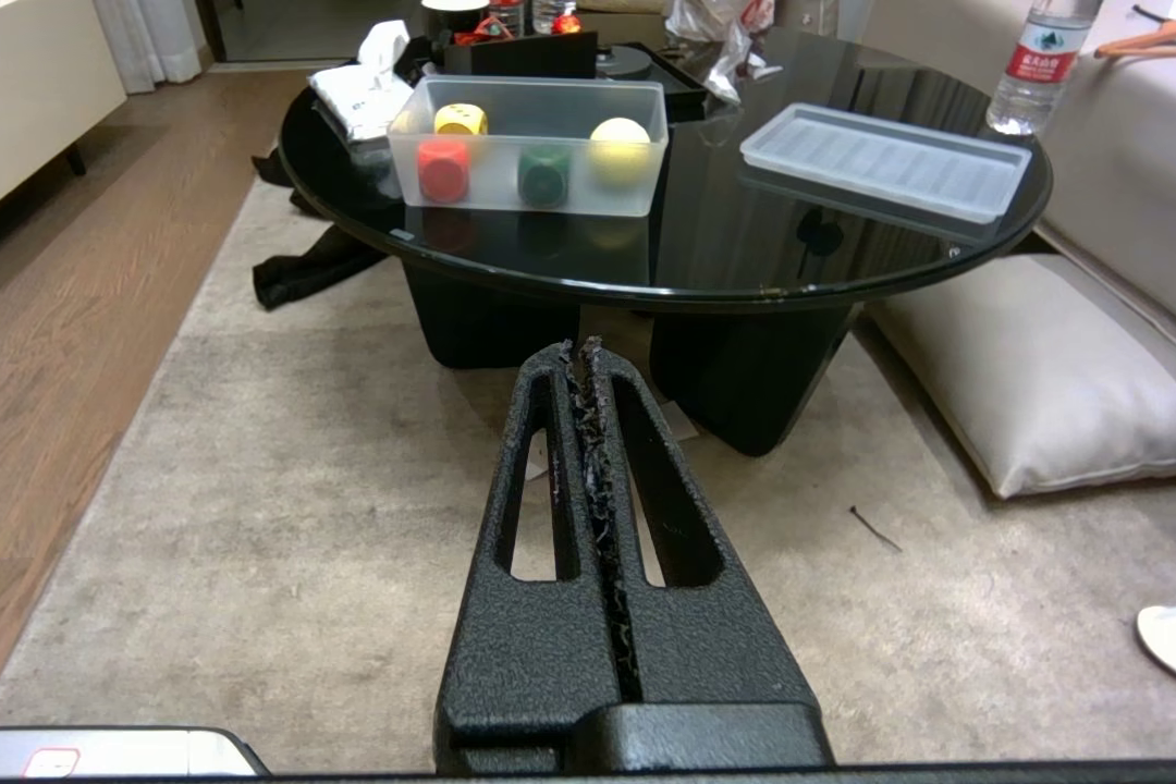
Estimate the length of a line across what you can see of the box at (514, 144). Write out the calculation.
Physical span ≈ 24.9 cm
Edges: (389, 139), (664, 150)
Span in the image = sqrt((664 - 389)^2 + (150 - 139)^2) = 275 px
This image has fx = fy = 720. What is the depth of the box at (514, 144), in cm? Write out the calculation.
Depth = focal length * physical span / span in the image = 720 * 24.9 / 275 = 65.2 cm
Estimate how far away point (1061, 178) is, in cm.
116.8
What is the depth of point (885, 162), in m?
0.75
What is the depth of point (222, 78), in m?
2.35
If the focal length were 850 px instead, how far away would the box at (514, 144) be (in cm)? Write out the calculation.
Depth = focal length * physical span / span in the image = 850 * 24.9 / 275 = 77.0 cm
